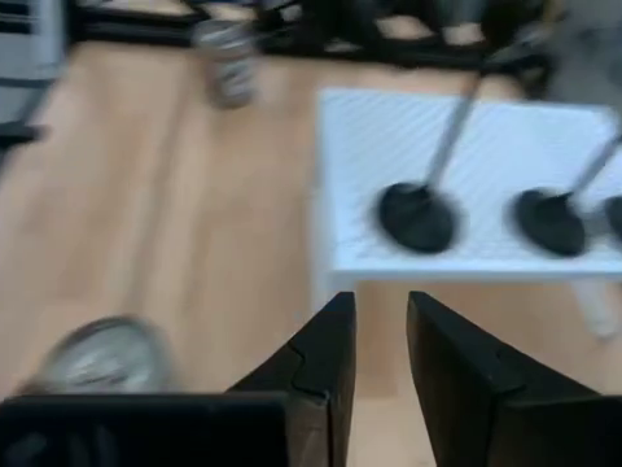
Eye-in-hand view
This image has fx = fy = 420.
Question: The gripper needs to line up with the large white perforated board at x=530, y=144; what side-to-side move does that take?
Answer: 17.7 centimeters right

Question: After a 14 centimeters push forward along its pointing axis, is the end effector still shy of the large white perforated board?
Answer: yes

